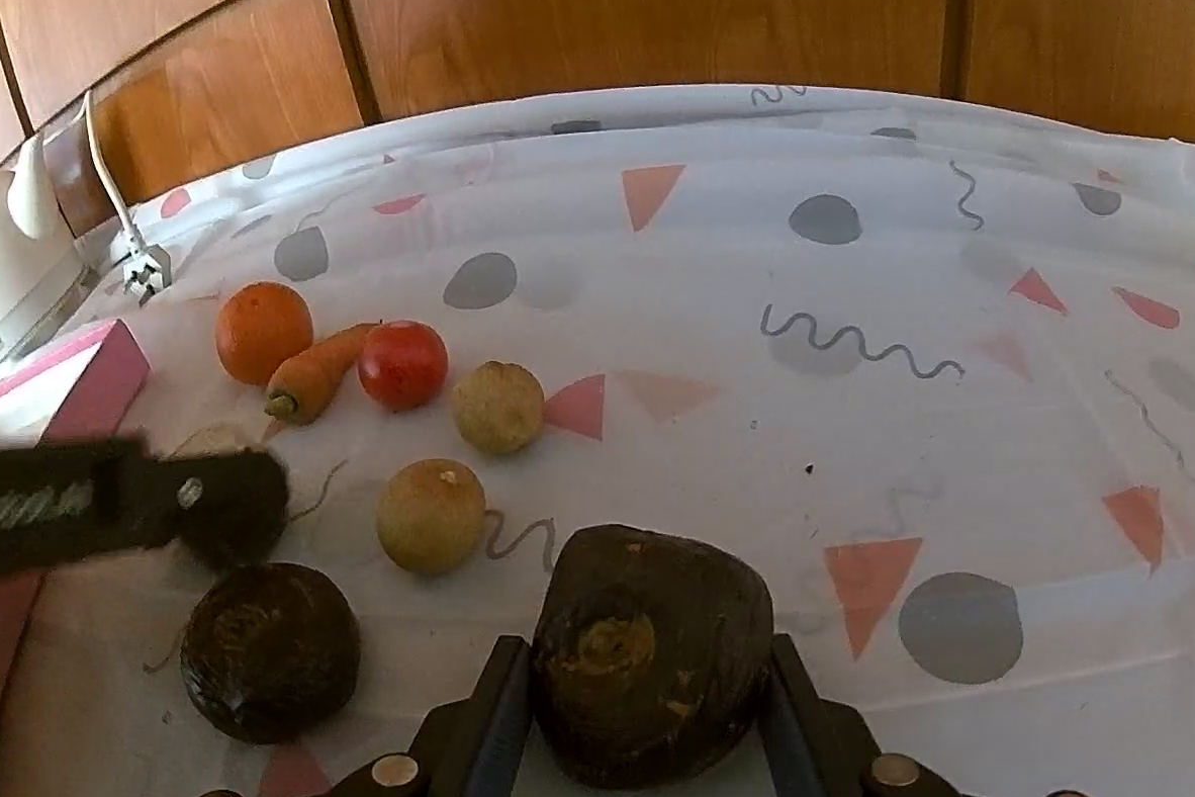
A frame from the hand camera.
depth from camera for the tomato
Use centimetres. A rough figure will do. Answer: 18
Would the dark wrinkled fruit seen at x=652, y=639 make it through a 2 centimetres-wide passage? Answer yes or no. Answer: no
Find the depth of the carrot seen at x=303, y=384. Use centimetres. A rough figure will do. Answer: 18
